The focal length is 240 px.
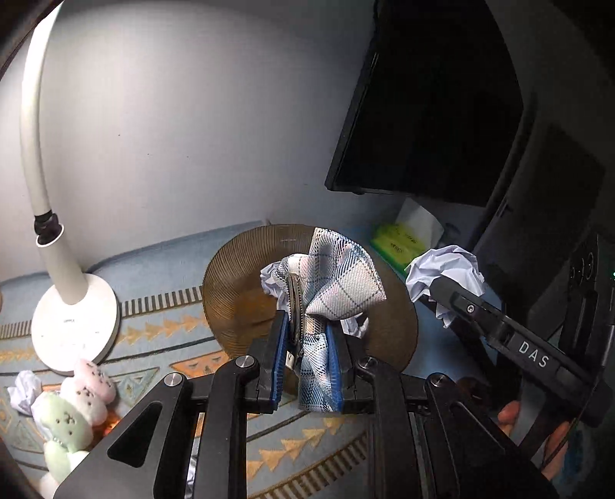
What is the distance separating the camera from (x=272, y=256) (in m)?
0.362

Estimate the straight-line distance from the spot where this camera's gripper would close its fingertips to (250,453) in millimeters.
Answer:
177

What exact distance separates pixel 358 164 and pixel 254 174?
0.527 feet

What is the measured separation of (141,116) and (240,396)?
313mm

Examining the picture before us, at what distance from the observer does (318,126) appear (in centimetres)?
35.0

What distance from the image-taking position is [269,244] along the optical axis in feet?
1.161

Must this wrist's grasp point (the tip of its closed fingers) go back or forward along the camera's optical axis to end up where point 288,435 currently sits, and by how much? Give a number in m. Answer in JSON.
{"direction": "forward", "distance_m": 0.067}

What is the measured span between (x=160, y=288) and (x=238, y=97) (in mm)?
290

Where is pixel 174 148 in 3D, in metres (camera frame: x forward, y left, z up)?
(0.255, 0.173, 0.144)

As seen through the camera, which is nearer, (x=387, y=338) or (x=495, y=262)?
(x=387, y=338)

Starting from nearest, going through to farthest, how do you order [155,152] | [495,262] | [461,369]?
[155,152] → [461,369] → [495,262]

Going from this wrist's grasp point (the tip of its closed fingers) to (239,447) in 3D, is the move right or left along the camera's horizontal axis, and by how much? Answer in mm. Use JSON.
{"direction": "left", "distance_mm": 16}

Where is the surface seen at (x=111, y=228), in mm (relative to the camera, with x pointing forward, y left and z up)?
(261, 286, 42)

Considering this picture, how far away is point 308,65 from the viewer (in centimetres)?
26.6

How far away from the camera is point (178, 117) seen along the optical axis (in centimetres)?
23.1

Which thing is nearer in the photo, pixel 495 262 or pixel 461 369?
pixel 461 369

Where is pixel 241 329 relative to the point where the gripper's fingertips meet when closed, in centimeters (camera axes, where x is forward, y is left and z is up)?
(14.5, 7.8, -5.6)

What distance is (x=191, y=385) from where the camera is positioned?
2.72 inches

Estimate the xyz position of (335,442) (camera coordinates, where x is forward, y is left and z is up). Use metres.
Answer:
(0.201, -0.034, -0.206)

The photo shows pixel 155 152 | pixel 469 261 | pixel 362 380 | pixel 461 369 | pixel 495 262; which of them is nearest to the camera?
pixel 362 380

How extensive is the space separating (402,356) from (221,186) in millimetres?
339

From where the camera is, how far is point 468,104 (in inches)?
12.81

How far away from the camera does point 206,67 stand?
0.668ft

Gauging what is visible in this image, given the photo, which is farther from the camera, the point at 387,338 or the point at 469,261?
the point at 387,338

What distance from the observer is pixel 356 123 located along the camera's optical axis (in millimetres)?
254

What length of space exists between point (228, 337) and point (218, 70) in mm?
320

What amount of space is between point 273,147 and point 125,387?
1.269ft
